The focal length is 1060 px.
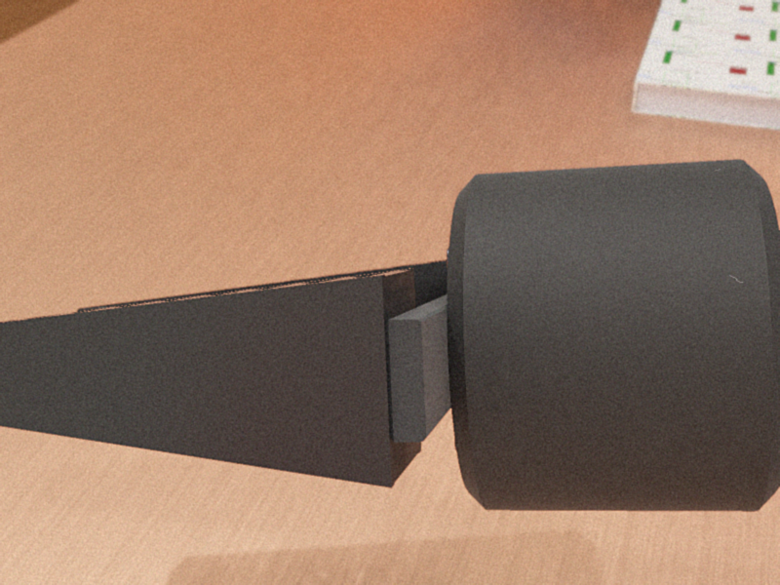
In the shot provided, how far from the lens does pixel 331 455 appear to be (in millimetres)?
183

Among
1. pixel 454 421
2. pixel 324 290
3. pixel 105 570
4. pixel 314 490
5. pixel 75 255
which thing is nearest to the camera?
pixel 324 290

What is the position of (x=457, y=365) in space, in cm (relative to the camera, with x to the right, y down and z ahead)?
(1.3, 1.4, 20.4)

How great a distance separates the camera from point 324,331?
0.596ft

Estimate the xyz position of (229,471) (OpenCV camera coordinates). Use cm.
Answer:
(-5.4, 6.0, 35.5)

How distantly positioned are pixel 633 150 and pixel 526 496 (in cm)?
37.8

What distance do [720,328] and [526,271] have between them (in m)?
0.037

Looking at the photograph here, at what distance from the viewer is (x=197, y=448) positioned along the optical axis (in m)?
0.195

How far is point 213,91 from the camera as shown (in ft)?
2.065

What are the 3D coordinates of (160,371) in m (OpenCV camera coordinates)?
(-0.043, 0.015, 0.197)

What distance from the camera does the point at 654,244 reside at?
20.0cm

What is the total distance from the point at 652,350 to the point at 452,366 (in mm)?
38

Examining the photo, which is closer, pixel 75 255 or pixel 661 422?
pixel 661 422

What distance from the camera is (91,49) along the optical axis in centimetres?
68.8

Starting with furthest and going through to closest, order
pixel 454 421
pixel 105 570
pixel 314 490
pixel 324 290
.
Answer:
pixel 314 490
pixel 105 570
pixel 454 421
pixel 324 290

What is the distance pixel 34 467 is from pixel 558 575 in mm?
176

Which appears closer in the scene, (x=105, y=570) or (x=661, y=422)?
(x=661, y=422)

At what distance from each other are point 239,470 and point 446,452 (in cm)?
7.0

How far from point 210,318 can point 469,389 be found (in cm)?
5.1

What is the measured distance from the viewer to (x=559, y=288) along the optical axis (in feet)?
0.657

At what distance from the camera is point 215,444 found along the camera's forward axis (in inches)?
7.60

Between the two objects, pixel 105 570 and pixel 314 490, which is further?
pixel 314 490

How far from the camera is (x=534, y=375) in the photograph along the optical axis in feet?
0.656
